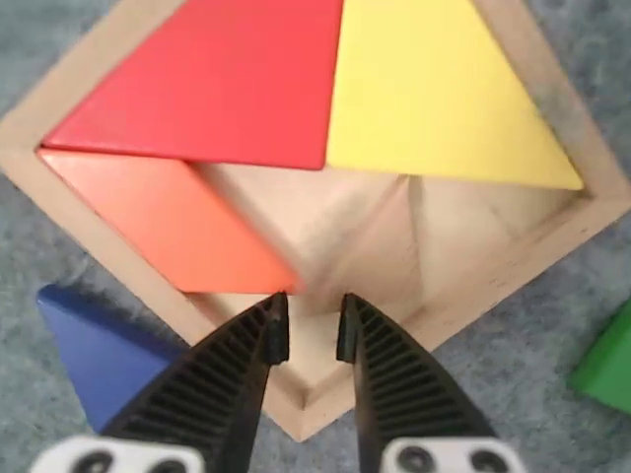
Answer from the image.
Question: the yellow triangle at pixel [434, 89] or pixel [110, 282] nearer to camera
A: pixel [110, 282] B: the yellow triangle at pixel [434, 89]
Answer: B

